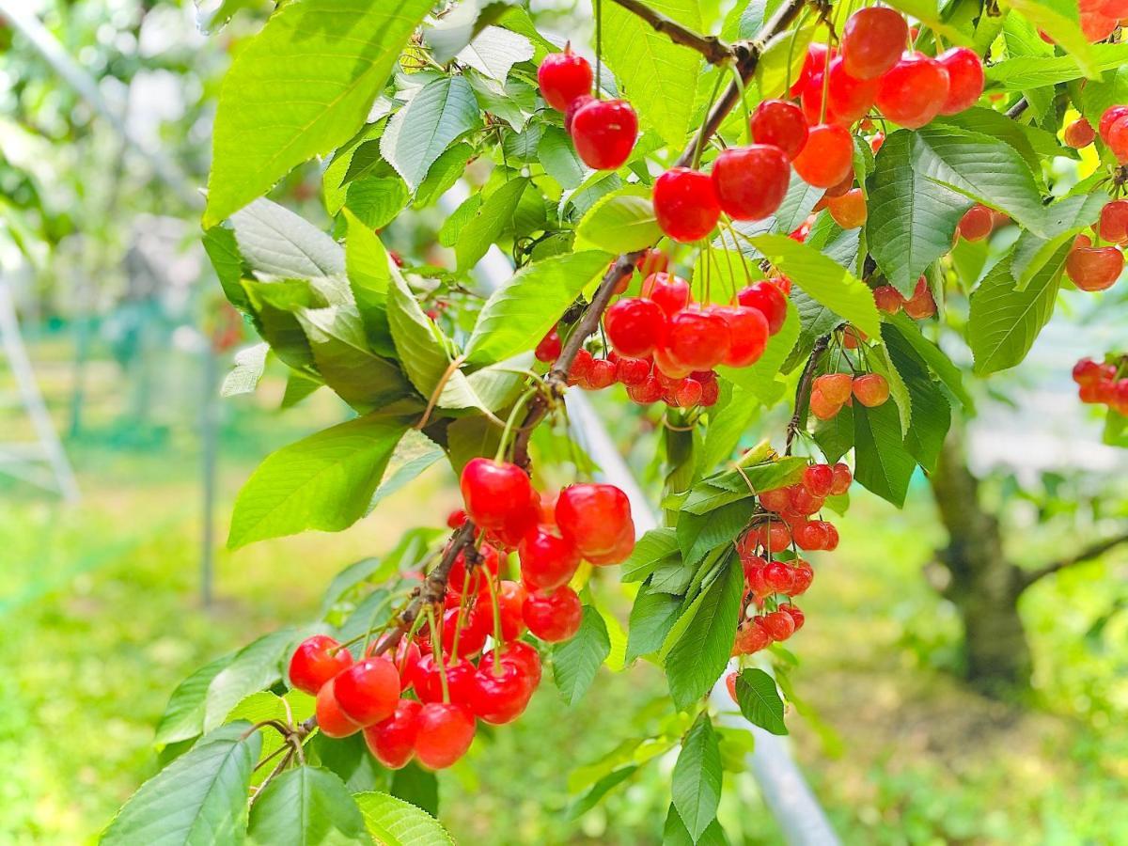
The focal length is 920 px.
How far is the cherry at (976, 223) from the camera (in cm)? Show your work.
Endpoints: (975, 204), (975, 241)
Actual size ≈ 2.4 cm
Size in the image = 241 - 204 = 37 px
Distance from the camera = focal length * actual size / size in the image = 920 * 2.4 / 37 = 59.7 cm
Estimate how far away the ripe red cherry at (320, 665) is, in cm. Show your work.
Endpoints: (291, 685), (340, 643)
Actual size ≈ 3.3 cm
Size in the image = sqrt((340 - 291)^2 + (685 - 643)^2) = 65 px
Distance from the camera = focal length * actual size / size in the image = 920 * 3.3 / 65 = 46.7 cm
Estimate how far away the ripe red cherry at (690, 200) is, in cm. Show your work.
Endpoints: (686, 168), (686, 243)
Actual size ≈ 3.2 cm
Size in the image = 243 - 168 = 75 px
Distance from the camera = focal length * actual size / size in the image = 920 * 3.2 / 75 = 39.3 cm
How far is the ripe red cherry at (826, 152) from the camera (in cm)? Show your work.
Endpoints: (823, 123), (823, 189)
Actual size ≈ 3.0 cm
Size in the image = 189 - 123 = 66 px
Distance from the camera = focal length * actual size / size in the image = 920 * 3.0 / 66 = 41.8 cm
